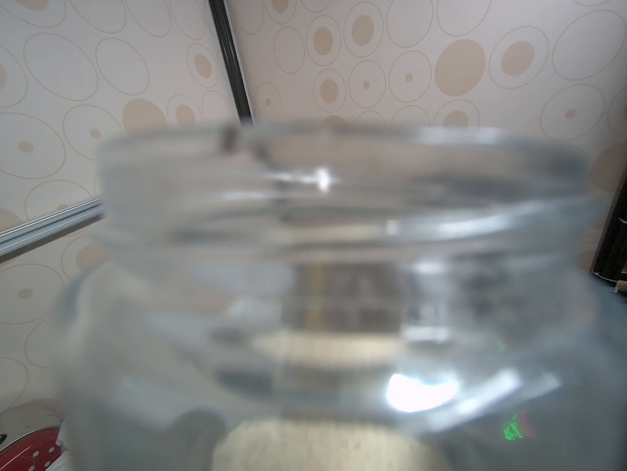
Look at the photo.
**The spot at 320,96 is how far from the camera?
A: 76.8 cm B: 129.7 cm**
A

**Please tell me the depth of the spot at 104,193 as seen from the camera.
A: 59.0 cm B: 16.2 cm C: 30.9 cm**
A

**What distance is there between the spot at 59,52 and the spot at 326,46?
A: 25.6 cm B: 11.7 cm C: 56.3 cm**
C

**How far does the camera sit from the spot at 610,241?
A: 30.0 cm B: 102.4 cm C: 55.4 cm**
C

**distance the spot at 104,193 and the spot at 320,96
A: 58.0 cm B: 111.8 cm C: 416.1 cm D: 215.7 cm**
A

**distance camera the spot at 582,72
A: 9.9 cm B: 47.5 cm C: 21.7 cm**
B

